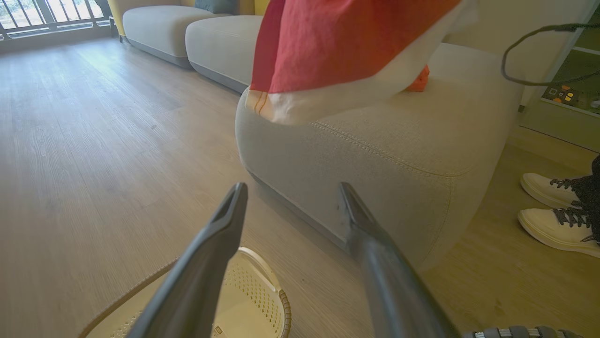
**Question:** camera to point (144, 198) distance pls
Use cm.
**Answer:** approximately 73.4 cm

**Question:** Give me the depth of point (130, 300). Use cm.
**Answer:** approximately 36.3 cm

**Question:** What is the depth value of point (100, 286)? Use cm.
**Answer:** approximately 51.6 cm

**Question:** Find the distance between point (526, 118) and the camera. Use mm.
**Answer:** approximately 1221 mm

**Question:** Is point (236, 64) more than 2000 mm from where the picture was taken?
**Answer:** no

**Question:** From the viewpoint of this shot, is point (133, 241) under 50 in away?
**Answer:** yes

